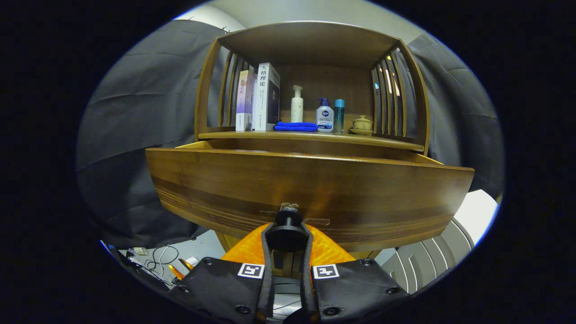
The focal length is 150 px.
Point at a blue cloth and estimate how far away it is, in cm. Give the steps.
Location: (282, 126)
Edges: (274, 126), (317, 127)
Apparent size = √((317 - 274)² + (127 - 126)²) = 43 px
Actual size ≈ 13.3 cm
Distance from the camera = focal length × actual size / apparent size = 150 × 13.3 / 43 = 46.4 cm
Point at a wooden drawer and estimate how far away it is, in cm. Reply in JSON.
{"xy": [375, 194], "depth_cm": 13.4}
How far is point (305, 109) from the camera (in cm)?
56.7
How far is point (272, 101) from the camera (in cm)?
43.4
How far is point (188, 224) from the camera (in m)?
0.743
